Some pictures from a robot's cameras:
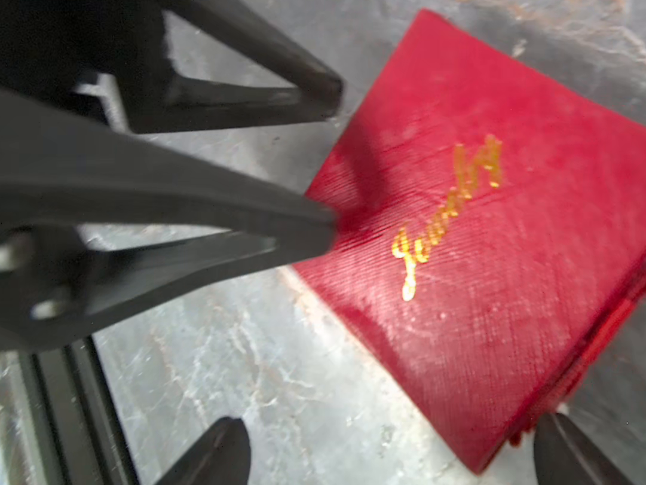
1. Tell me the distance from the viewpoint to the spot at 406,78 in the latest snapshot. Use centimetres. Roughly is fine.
11 cm
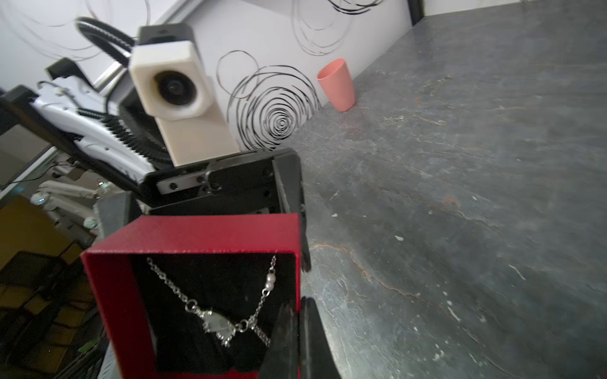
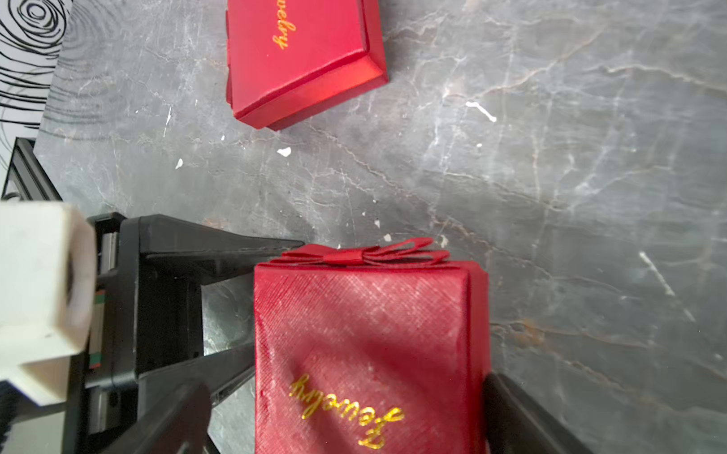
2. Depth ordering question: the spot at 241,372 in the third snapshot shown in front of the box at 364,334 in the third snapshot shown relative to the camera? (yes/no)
No
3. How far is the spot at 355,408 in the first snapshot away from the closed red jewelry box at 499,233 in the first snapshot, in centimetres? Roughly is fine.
9 cm
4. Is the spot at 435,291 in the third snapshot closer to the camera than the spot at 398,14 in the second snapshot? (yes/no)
Yes
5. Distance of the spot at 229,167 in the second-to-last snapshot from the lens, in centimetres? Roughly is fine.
15 cm
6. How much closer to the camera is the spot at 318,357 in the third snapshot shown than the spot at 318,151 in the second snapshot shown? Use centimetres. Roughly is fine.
44 cm
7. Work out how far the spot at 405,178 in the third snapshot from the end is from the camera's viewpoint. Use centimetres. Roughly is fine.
11 cm
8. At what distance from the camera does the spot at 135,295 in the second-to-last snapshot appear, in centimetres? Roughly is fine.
10 cm
